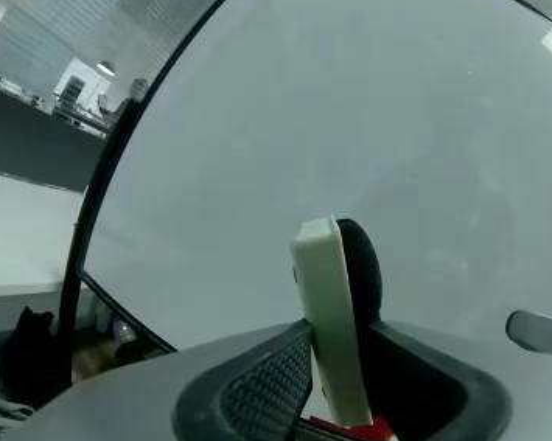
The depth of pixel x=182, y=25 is thirty-seven centimetres.
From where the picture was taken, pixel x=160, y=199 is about thirty-three centimetres away.
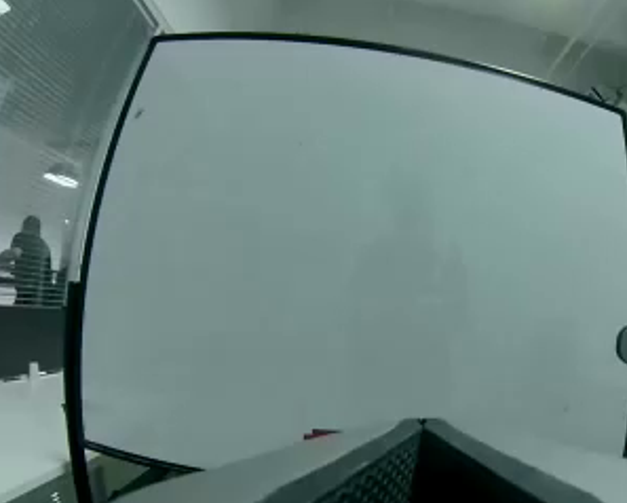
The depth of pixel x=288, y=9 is two hundred forty-nine centimetres.
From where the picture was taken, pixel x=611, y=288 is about forty-four centimetres away.
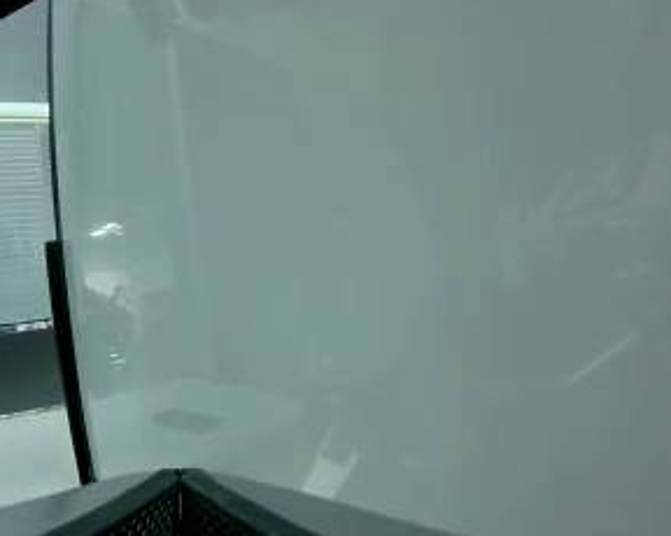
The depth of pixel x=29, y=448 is forty-seven centimetres.
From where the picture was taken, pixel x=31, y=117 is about seventy-nine centimetres away.
